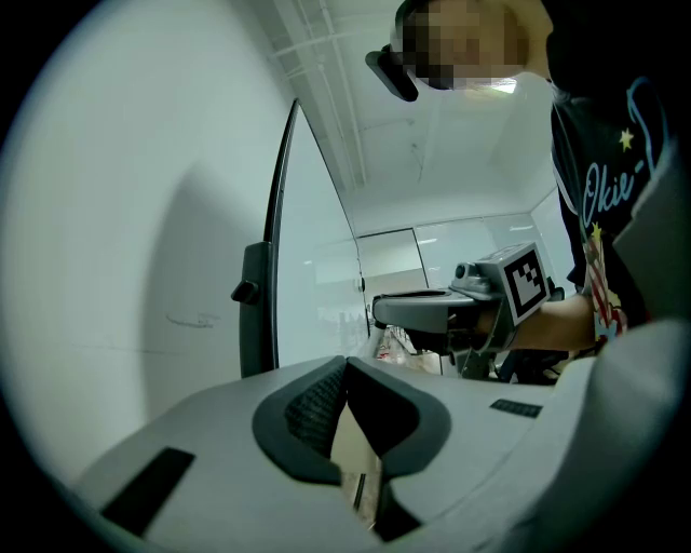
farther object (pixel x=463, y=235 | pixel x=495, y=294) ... pixel x=463, y=235
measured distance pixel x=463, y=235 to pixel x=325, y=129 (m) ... 2.66
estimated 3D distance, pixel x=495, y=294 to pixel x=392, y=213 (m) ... 2.89
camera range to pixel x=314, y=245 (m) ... 0.38
